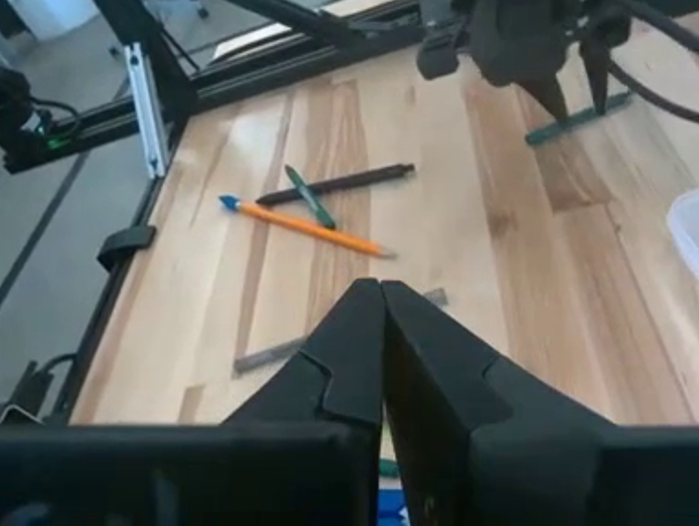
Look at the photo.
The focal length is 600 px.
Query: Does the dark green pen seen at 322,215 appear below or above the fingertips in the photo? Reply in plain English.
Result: The dark green pen seen at 322,215 appears above the fingertips in the photo.
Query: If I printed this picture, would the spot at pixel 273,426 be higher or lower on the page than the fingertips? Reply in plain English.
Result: In the picture, the spot at pixel 273,426 appears lower than the fingertips.
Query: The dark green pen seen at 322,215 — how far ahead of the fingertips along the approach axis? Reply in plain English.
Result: The forward distance from the fingertips along the gripper's axis to the dark green pen seen at 322,215 is 352 millimeters.
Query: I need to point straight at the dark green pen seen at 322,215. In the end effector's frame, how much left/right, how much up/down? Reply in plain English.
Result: In gripper coordinates, pointing the fingers straight at the dark green pen seen at 322,215 calls for a shift of 10 millimeters to the left and 125 millimeters down.
